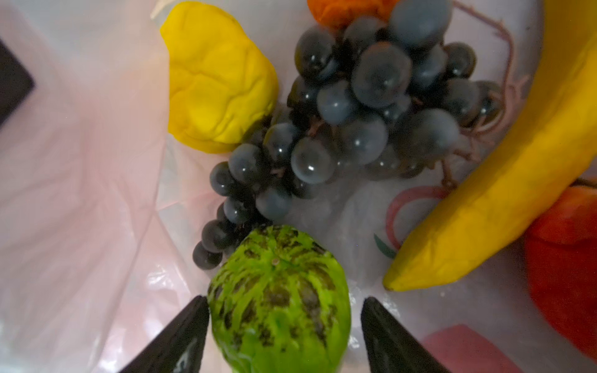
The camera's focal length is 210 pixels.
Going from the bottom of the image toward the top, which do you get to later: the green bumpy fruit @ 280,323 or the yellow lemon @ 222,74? the yellow lemon
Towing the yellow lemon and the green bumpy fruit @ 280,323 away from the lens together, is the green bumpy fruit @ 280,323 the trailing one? yes
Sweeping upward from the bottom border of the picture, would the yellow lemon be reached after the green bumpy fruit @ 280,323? yes
